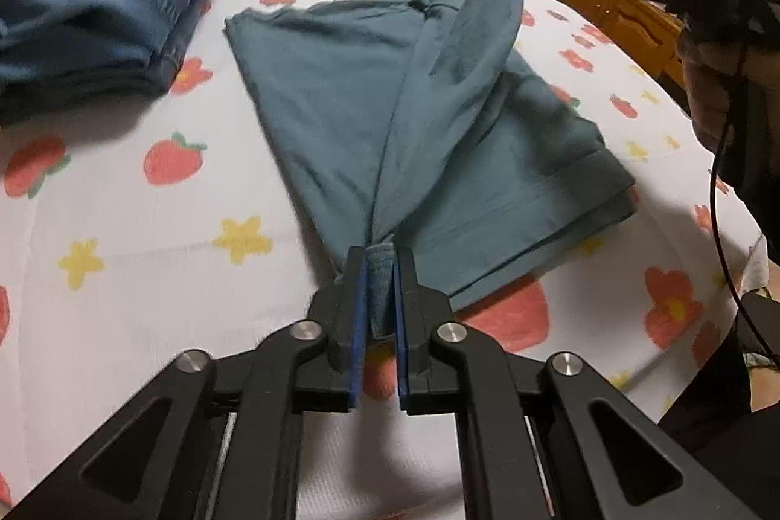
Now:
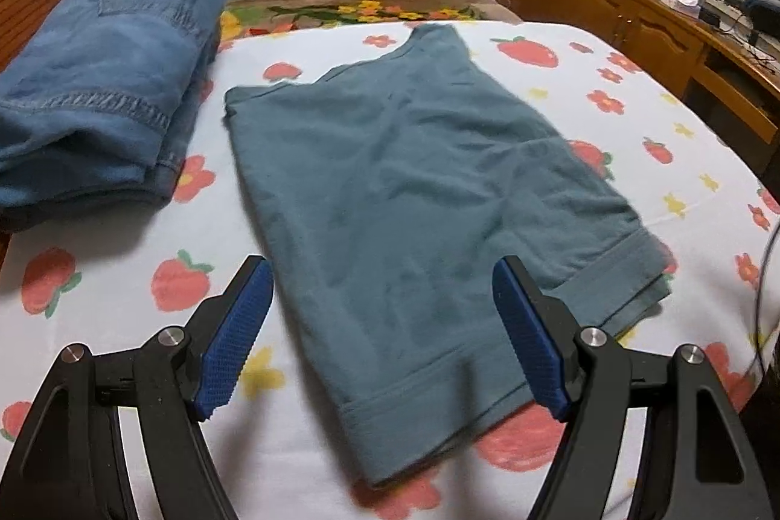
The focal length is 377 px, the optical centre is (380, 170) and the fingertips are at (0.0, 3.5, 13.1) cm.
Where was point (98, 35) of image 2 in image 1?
out of view
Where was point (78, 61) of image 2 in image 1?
out of view
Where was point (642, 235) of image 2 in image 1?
[609, 157]
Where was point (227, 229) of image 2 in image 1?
[223, 117]
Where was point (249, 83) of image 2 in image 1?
[245, 5]
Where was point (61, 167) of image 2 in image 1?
[71, 45]
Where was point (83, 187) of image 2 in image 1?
[88, 67]
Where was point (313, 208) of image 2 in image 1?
[310, 102]
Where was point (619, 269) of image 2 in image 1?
[588, 178]
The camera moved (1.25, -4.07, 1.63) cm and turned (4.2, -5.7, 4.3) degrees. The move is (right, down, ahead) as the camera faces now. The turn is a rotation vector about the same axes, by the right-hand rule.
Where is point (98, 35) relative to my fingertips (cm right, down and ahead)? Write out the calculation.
In image 1: out of view, so can't triangulate
Depth by eye ≈ 16.9 cm
Right of the camera ≈ -17.1 cm
Down from the camera ≈ -8.2 cm
From the fingertips = (right, down, depth) - fingertips = (-17.1, -8.2, 16.9) - (0.0, 3.5, 13.1) = (-17.1, -11.7, 3.8) cm
Is that point where the fingertips would close? no
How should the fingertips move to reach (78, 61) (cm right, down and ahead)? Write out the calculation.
In image 1: out of view, so can't triangulate
Depth by eye ≈ 15.9 cm
Right of the camera ≈ -17.6 cm
Down from the camera ≈ -6.3 cm
From the fingertips = (right, down, depth) - fingertips = (-17.6, -6.3, 15.9) - (0.0, 3.5, 13.1) = (-17.6, -9.8, 2.8) cm
Is that point where the fingertips would close? no
